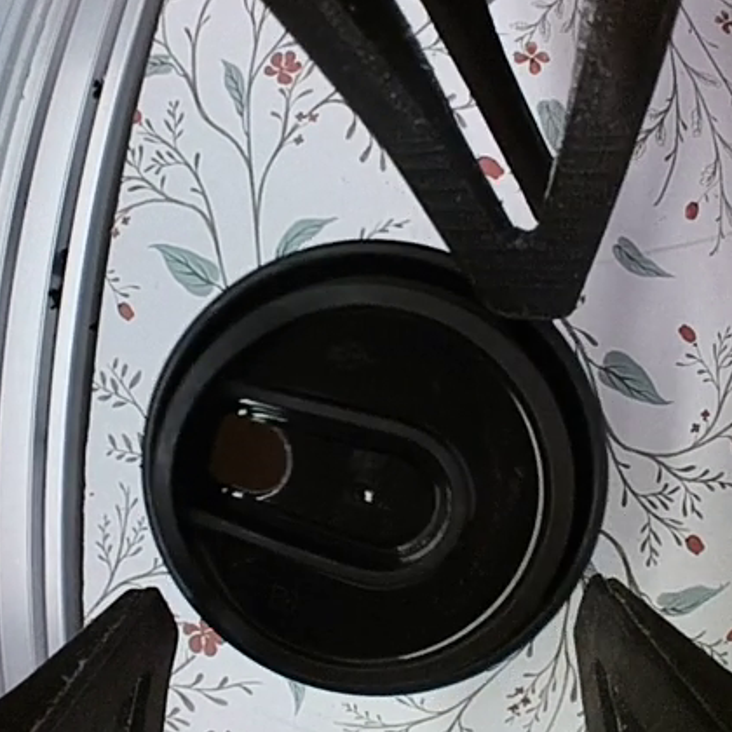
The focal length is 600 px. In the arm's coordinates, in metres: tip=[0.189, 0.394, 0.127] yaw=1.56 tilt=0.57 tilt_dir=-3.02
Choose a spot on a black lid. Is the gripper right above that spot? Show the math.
Black lid: pixel (373, 452)
Where the gripper would land: (377, 593)
Gap right in the image ≈ 0.001 m
Gap up in the image ≈ 0.029 m
Image right, in the arm's axes = (cos(yaw), sin(yaw)) = (cos(1.56), sin(1.56)) = (0.011, 1.000)
Image up, in the arm's axes = (-sin(yaw), cos(yaw)) = (-1.000, 0.011)
Move = gap right · image right + gap up · image up = 0.001 · (0.011, 1.000) + 0.029 · (-1.000, 0.011) = (-0.029, 0.001) m
Goal = tip + move = (0.189, 0.394) + (-0.029, 0.001) = (0.160, 0.395) m
Distance to move = √((-0.029)² + 0.001²) = 0.029 m
Lined up (within 0.02 m)? 0.029 ≥ 0.02, so no
